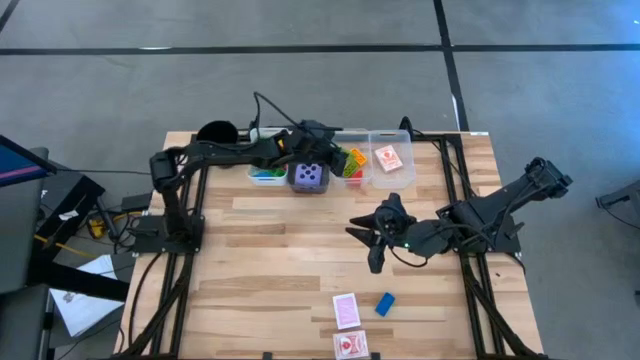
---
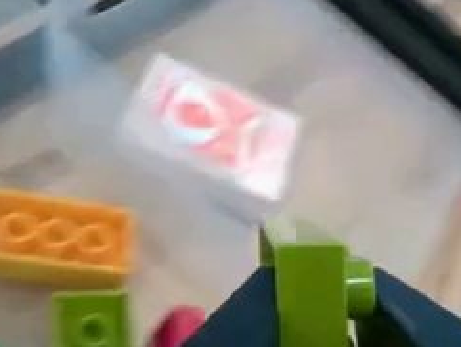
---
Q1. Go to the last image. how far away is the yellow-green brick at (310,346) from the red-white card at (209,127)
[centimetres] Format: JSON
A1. {"estimate_cm": 25.7}

